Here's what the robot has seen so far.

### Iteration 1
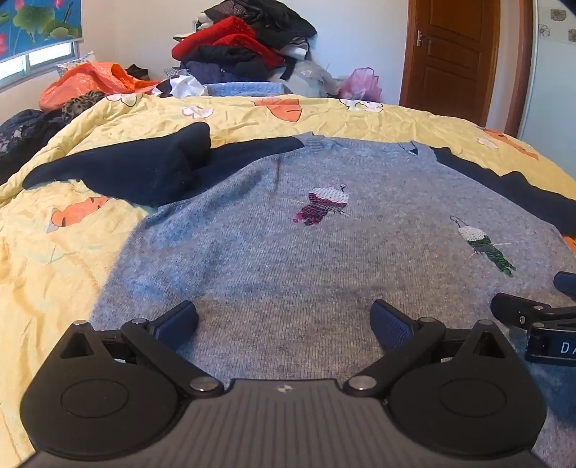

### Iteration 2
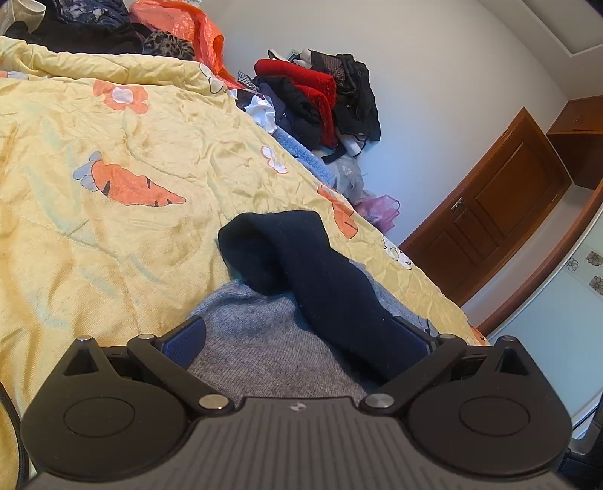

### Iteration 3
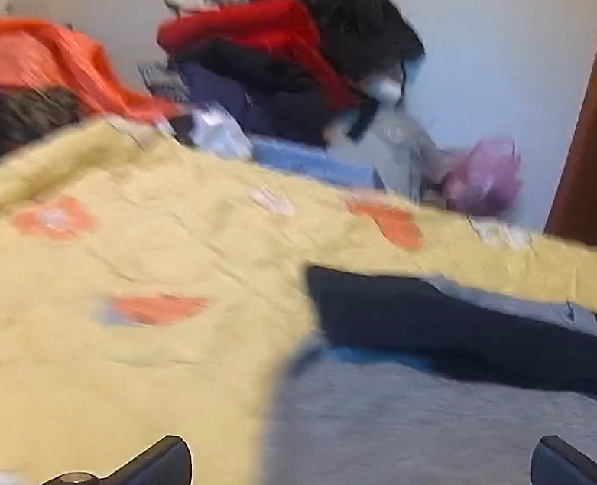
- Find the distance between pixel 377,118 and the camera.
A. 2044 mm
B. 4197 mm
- A
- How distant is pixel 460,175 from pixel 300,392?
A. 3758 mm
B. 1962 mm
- B
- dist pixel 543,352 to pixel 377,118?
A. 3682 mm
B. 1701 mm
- B
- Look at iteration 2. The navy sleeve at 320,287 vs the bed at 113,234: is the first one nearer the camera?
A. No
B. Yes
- A
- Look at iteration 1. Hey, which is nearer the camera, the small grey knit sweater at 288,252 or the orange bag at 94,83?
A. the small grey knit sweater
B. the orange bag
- A
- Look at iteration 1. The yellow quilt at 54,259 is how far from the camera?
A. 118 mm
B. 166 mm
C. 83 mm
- B
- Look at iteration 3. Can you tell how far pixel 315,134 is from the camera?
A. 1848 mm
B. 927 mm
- A
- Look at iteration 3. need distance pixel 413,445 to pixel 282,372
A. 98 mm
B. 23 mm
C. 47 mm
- A
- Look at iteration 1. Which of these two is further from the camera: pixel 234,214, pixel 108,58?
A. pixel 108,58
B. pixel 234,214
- A
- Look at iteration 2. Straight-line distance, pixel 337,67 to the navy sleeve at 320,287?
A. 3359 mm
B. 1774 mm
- B
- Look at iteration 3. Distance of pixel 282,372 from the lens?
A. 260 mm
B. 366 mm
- B
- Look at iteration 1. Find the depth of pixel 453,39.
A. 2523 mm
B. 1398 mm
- B
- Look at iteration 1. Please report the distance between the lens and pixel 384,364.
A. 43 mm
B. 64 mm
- B
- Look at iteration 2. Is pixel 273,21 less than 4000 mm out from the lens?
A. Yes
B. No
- A
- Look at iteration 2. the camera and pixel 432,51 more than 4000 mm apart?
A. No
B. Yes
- A
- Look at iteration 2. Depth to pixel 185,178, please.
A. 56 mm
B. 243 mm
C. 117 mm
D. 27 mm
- B
